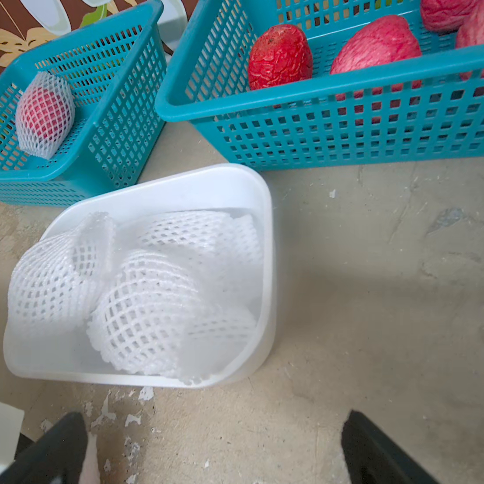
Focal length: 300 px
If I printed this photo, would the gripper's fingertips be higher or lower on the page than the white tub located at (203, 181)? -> lower
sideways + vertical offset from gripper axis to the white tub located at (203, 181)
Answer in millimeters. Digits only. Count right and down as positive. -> -9, -32
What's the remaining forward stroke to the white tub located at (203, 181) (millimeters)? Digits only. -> 195
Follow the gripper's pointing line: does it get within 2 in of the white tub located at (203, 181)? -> yes
